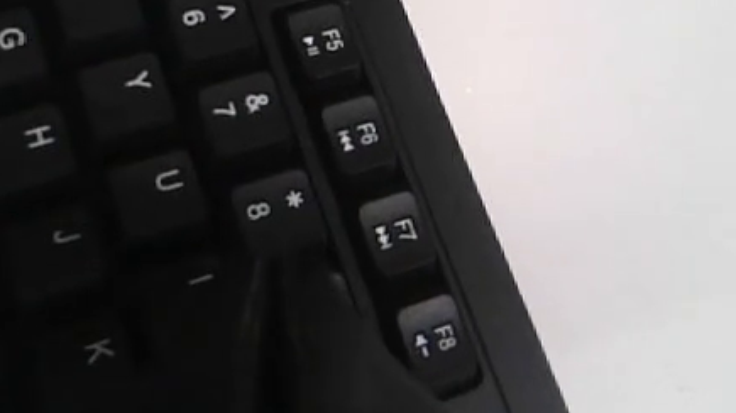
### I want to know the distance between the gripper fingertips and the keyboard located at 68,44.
66 mm

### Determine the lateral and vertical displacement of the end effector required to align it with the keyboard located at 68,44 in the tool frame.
left 35 mm, then up 35 mm

